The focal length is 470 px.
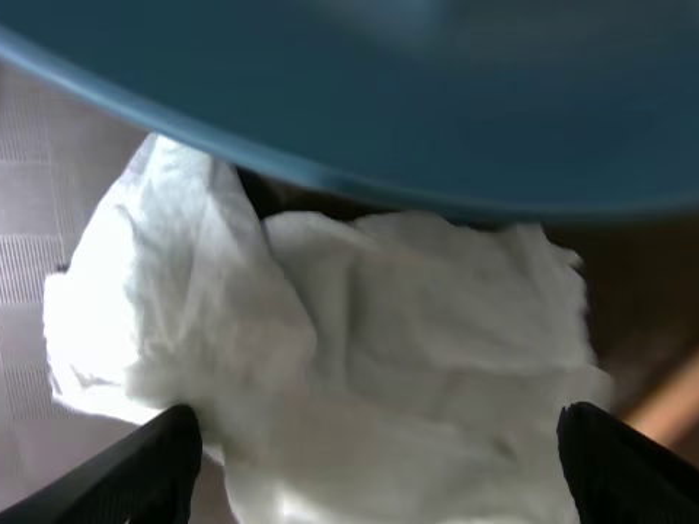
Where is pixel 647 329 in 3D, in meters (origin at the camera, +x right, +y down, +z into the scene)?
(0.081, 0.018, 0.122)

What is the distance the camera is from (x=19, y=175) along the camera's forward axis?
0.268 feet

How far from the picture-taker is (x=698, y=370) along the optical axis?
0.412ft

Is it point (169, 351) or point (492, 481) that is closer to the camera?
point (169, 351)

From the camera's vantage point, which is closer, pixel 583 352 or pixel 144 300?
pixel 144 300

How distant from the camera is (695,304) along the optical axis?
0.402 ft

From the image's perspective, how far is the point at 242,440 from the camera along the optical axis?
0.091m

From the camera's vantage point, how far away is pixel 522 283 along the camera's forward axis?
102 mm

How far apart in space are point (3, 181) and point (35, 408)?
44 mm

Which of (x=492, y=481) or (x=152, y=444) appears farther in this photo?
(x=492, y=481)

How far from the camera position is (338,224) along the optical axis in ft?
0.297

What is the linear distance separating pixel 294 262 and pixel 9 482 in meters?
0.074

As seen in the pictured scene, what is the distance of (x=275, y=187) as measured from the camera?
0.293 feet

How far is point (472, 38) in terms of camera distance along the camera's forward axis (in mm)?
84

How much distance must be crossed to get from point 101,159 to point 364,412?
0.067m

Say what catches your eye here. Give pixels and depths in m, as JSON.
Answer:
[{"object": "crumpled white napkin", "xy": [348, 336], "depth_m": 0.094}]

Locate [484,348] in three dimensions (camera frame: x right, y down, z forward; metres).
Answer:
(0.029, 0.019, 0.100)

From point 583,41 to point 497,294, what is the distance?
52 mm
